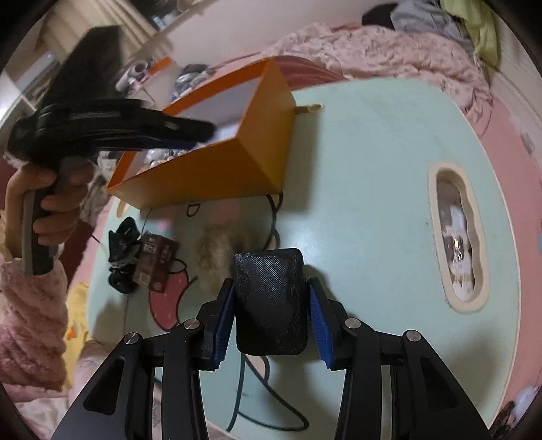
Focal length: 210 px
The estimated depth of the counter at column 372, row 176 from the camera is 5.4 inches.
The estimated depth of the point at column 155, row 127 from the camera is 4.3 inches.
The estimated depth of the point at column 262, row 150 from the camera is 5.6 inches.
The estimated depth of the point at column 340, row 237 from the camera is 5.2 inches.
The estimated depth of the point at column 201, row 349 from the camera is 2.6 inches.
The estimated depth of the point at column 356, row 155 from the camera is 5.9 inches.
